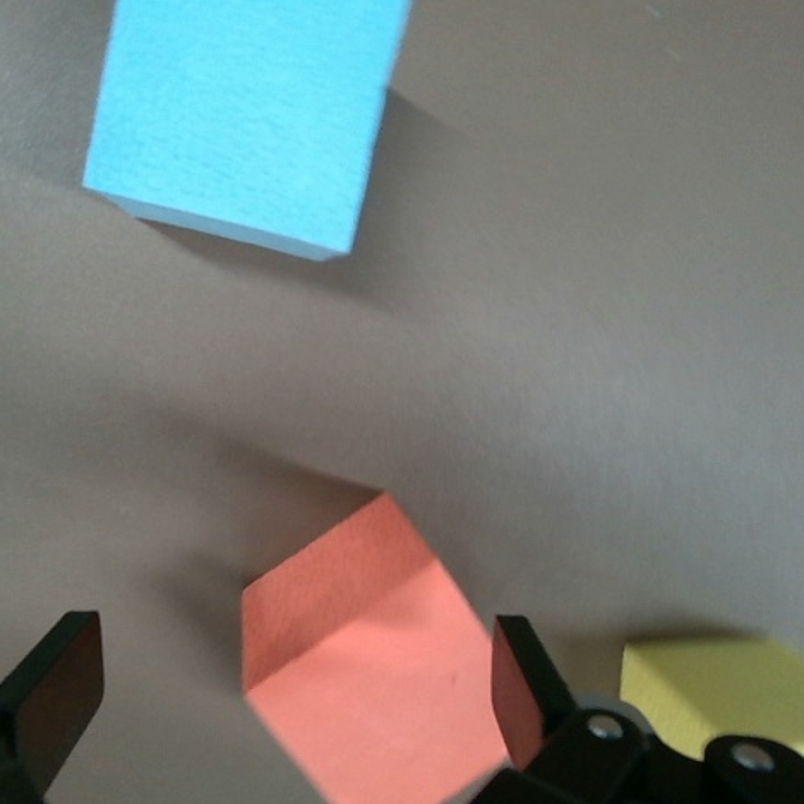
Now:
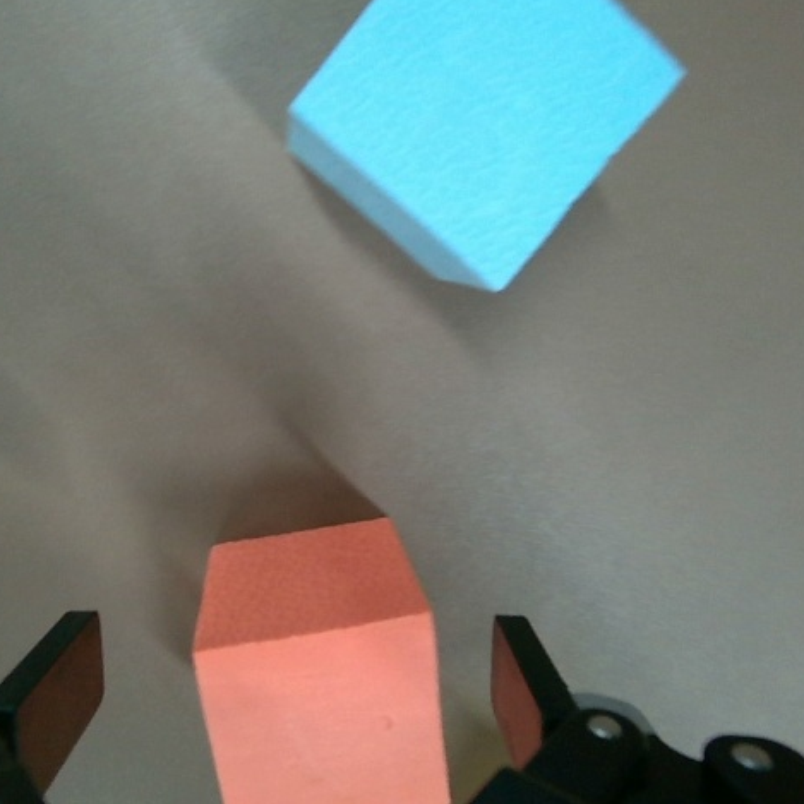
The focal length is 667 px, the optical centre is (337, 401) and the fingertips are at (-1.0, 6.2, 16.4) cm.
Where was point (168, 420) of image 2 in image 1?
[149, 498]
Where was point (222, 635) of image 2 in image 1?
[265, 666]
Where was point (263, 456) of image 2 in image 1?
[248, 491]
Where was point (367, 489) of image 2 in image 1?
[355, 475]
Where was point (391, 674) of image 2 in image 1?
[434, 635]
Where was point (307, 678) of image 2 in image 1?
[357, 671]
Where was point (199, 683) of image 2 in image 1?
[263, 718]
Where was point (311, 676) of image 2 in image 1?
[360, 668]
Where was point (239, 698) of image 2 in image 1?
[306, 716]
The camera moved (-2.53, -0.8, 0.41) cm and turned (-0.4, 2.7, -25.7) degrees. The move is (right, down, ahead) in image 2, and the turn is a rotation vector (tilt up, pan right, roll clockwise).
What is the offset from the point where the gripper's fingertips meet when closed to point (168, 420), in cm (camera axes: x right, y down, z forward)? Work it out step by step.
Match in image 1: (149, 498)
Lens distortion: small
Corrected for the turn = (149, 498) rotated by (0.4, -2.7, 25.7) degrees = (93, 395)
Parallax in x = 93 - 168 = -75 px
Pixels from centre = 93 - 337 = -244 px
Depth = (focal length · move right - pixels from centre · move ahead) / parallax = (667 · (-2.53) - (-244) · 0.41) / (-75) = (-1687.51 - (-100.04)) / (-75) = -1587.47 / (-75) = 21.2 cm
Right of the camera = (x - centre x) · depth / focal length = (168 - 337) · 21.2 / 667 = -5.4 cm
Down from the camera = (y - centre y) · depth / focal length = (420 - 401) · 21.2 / 667 = 0.6 cm
Offset = (right, down, depth) - fingertips = (-5.4, 0.6, 21.2) - (-1.0, 6.2, 16.4) = (-4.4, -5.6, 4.8) cm
Between the fingers? no
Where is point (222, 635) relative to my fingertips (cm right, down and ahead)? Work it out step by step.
Match in image 1: (265, 666)
Lens distortion: small
Corrected for the turn = (265, 666) rotated by (0.4, -2.7, 25.7) degrees = (126, 599)
Parallax in x = 126 - 222 = -96 px
Pixels from centre = 126 - 337 = -211 px
Depth = (focal length · move right - pixels from centre · move ahead) / parallax = (667 · (-2.53) - (-211) · 0.41) / (-96) = (-1687.51 - (-86.51)) / (-96) = -1601 / (-96) = 16.7 cm
Right of the camera = (x - centre x) · depth / focal length = (222 - 337) · 16.7 / 667 = -2.9 cm
Down from the camera = (y - centre y) · depth / focal length = (635 - 401) · 16.7 / 667 = 5.9 cm
Offset = (right, down, depth) - fingertips = (-2.9, 5.9, 16.7) - (-1.0, 6.2, 16.4) = (-1.9, -0.3, 0.3) cm
Between the fingers? yes
